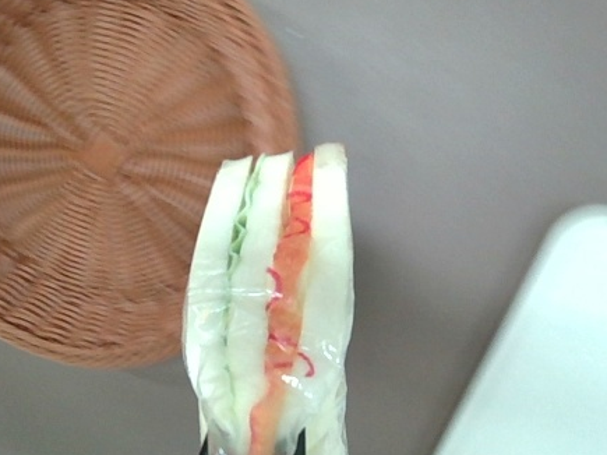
the point at (452,267) depth (from camera)	39.5 cm
camera depth of the basket seen at (60,150)	40.7 cm
nearer item, the sandwich seen at (270,303) vs the point at (127,274)	The sandwich seen at (270,303)
the point at (364,71) depth value	38.6 cm
